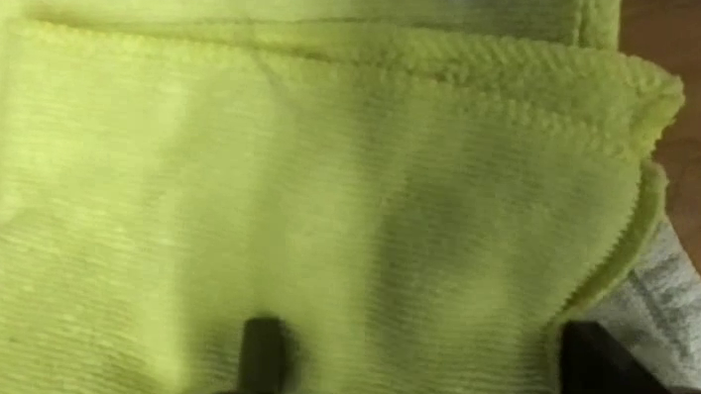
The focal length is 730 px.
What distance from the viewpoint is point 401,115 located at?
161 millimetres

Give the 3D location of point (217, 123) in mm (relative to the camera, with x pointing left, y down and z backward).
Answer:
(31, -17, -169)

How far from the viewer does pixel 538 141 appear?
157mm

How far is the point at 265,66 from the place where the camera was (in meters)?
0.17

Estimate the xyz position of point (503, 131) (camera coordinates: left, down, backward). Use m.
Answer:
(-0.032, -0.014, -0.158)

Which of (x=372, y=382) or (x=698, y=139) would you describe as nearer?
(x=372, y=382)

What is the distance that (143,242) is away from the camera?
171 mm

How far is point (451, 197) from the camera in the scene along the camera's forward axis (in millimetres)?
161

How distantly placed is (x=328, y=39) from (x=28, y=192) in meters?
0.08

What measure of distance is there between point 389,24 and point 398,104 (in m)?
0.02

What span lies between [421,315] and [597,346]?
0.118 feet

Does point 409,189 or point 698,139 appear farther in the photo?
point 698,139

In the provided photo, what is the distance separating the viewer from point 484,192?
0.525ft

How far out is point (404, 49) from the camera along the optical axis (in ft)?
0.53

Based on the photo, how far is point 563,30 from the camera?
0.517ft

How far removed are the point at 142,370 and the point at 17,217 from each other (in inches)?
1.98

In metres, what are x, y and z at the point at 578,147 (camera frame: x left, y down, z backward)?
(-0.047, -0.010, -0.156)

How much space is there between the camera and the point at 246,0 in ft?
0.56

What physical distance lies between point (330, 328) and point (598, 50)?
0.262ft

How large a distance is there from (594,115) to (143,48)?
10.0cm
